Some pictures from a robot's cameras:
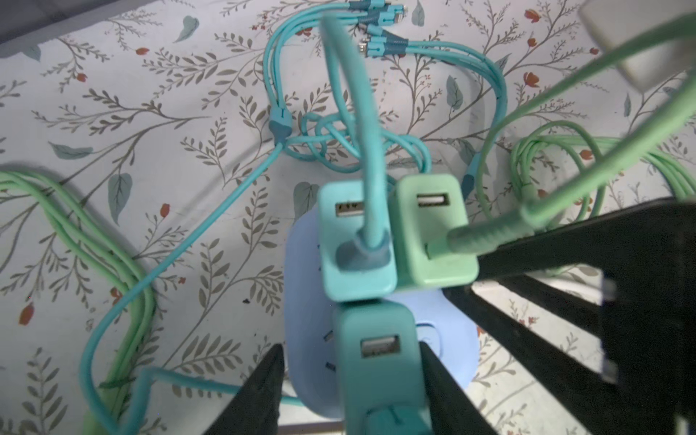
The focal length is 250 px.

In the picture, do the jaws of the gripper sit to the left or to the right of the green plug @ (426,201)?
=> left
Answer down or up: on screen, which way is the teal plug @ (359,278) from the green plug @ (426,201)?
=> down
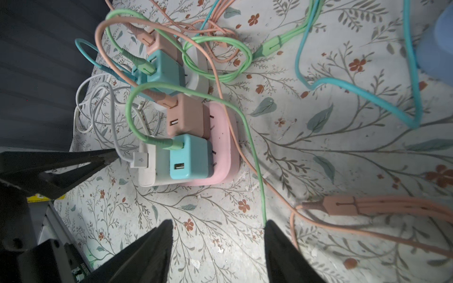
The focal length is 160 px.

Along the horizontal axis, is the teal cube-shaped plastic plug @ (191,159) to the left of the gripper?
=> yes
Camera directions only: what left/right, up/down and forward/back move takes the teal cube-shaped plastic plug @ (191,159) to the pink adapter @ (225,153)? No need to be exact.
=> 3 centimeters right, 0 centimeters up and 3 centimeters forward
